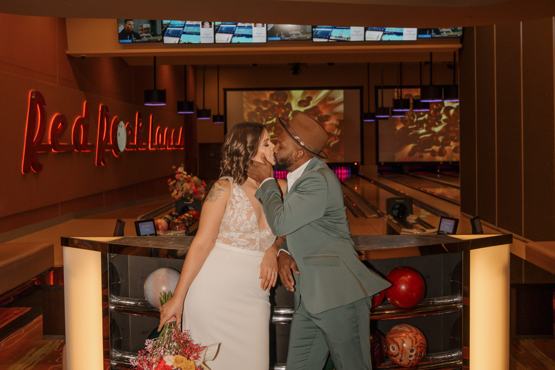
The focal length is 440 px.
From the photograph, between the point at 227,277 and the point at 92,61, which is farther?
the point at 92,61

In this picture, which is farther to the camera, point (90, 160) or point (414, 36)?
point (90, 160)

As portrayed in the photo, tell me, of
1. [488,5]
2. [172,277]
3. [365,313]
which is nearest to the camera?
[365,313]

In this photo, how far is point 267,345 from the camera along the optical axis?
1620 millimetres

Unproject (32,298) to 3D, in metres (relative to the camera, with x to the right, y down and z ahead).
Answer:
(-2.12, 0.98, 3.84)

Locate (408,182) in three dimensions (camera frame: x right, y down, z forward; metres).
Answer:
(4.17, -0.07, 14.12)

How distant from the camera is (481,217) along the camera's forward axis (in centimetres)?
707

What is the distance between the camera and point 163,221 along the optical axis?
14.2 ft

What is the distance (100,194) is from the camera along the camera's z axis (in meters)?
8.67

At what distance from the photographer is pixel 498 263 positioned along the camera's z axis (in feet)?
6.57

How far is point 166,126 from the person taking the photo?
12.5 metres

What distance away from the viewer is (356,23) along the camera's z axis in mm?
4363

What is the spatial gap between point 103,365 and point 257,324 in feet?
2.80

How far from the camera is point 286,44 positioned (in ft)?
22.8

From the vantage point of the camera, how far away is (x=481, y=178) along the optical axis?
23.2 ft

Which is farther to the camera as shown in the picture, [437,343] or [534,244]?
[534,244]

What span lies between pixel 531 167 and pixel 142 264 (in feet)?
16.5

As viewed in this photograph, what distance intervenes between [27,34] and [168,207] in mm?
3194

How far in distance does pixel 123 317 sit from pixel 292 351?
0.86 meters

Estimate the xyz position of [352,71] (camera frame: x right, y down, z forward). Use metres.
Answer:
(2.83, -4.26, 16.64)

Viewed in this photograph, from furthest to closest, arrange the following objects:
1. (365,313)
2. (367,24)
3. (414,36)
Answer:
1. (414,36)
2. (367,24)
3. (365,313)

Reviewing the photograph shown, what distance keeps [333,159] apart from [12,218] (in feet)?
41.0

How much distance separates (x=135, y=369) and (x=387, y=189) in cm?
1066
